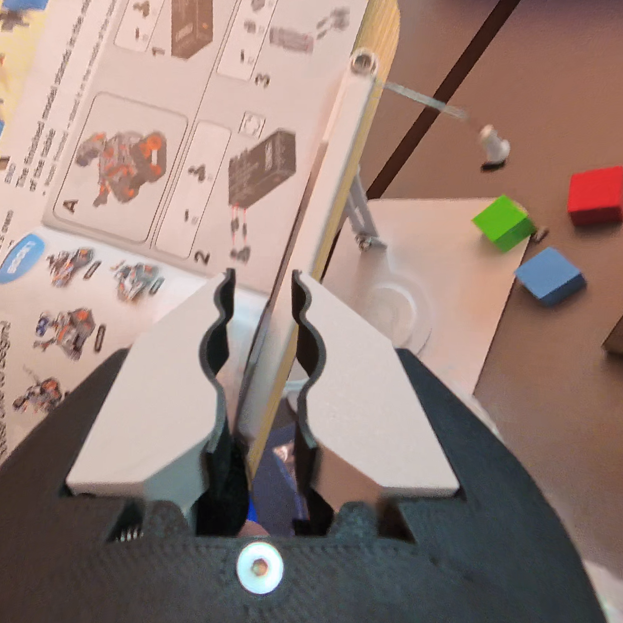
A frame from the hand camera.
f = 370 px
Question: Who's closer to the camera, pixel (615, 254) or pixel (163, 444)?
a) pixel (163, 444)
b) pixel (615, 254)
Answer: a)

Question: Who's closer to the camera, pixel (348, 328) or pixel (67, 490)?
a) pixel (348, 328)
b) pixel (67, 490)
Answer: b)

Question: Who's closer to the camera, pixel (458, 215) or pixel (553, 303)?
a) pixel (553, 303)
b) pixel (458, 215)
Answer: a)

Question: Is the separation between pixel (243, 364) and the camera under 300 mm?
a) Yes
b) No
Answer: a)

